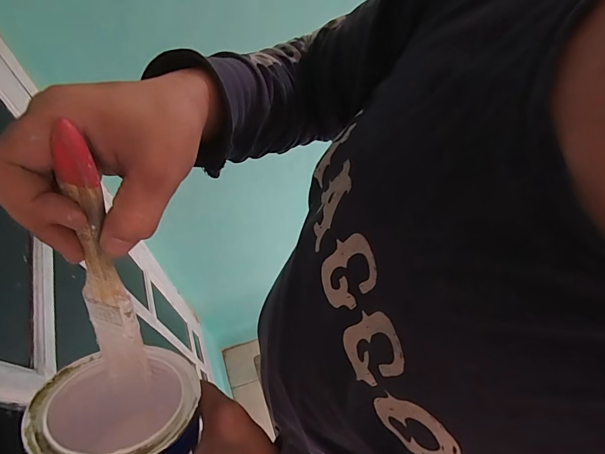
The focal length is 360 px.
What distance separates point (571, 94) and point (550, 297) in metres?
0.078

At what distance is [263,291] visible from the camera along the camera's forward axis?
1406mm

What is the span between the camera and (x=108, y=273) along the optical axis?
7.48 inches

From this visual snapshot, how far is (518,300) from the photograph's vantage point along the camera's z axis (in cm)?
15.3

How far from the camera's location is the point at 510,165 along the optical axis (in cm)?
16.3

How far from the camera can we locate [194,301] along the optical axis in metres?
1.314

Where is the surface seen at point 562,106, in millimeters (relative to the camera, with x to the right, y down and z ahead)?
(98, -45, 156)

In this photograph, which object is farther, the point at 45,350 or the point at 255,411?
the point at 255,411

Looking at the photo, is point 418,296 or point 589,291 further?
point 418,296

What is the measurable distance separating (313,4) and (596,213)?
23.07 inches

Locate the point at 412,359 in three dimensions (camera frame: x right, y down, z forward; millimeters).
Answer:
(54, 69, 187)

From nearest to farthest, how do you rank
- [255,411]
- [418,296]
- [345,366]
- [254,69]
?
[418,296], [345,366], [254,69], [255,411]

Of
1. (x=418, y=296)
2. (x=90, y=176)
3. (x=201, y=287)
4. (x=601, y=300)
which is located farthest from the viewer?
(x=201, y=287)

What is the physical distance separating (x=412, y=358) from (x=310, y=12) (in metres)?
0.597

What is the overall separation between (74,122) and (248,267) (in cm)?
111.7

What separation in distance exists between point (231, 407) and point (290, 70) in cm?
27.4

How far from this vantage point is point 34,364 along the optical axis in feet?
1.075

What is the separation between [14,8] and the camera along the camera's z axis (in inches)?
17.50

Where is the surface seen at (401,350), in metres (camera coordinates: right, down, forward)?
(0.051, 0.066, 0.192)

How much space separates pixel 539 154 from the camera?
156 mm

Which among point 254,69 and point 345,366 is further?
point 254,69

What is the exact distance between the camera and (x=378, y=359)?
0.209 metres

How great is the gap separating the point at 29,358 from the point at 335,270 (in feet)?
1.058
